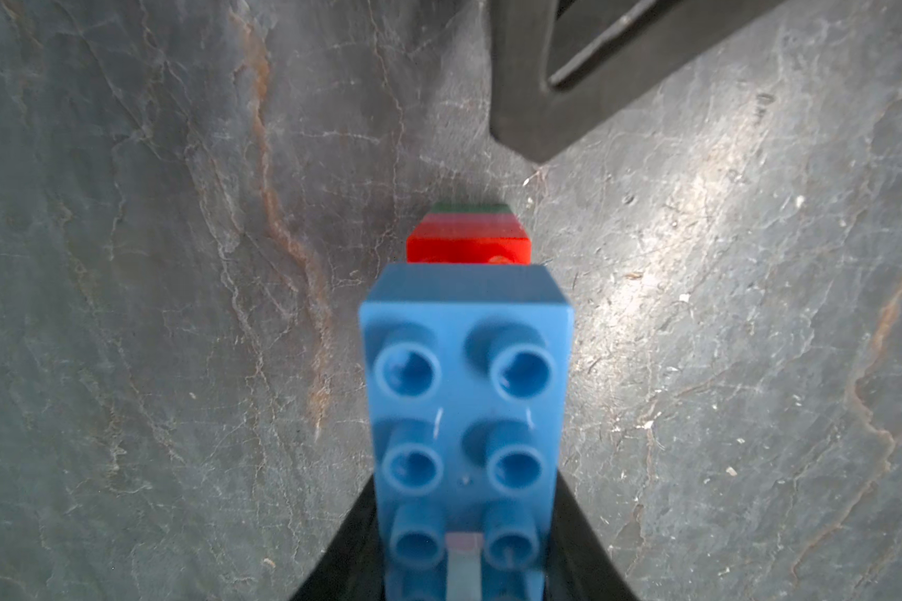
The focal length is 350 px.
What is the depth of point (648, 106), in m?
0.13
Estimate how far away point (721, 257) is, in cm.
14.5
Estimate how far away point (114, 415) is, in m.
0.19
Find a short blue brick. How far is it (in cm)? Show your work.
Location: (465, 329)
Opposite edges: (372, 434), (560, 434)
Size in pixels = 560 - 372 = 188 px
Real size ≈ 3.3 cm
Depth = focal length · real size / size in pixels = 350 · 3.3 / 188 = 6.1 cm
